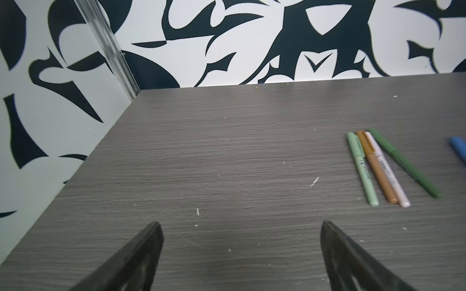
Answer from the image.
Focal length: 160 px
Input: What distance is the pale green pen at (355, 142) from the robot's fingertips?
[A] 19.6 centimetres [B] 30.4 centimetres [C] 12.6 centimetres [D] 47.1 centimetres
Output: B
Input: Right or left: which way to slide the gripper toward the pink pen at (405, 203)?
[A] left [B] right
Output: B
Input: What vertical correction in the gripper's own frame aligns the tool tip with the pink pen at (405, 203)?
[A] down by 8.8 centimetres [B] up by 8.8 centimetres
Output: A
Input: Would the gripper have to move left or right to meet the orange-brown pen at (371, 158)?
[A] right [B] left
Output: A
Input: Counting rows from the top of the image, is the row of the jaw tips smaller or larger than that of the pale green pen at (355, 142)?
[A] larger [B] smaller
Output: A
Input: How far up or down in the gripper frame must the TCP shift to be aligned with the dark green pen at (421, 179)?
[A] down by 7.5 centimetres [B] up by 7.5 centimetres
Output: A
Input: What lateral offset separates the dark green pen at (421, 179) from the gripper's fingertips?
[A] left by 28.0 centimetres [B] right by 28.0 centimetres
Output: B
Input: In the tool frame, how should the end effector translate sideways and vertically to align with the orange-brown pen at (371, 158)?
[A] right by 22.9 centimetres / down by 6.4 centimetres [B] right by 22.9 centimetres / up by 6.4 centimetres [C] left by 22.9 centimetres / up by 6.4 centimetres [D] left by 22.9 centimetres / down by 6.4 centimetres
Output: A
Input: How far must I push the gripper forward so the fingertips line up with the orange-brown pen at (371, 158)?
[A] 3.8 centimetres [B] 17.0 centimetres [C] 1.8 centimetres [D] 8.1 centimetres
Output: B
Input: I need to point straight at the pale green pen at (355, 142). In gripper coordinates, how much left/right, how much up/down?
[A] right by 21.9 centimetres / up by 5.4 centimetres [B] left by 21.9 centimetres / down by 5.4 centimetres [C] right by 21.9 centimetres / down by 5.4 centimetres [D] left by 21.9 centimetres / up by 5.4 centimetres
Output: C
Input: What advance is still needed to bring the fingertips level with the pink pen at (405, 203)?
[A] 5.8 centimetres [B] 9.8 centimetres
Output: B
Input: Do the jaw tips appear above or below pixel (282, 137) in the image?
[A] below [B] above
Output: A
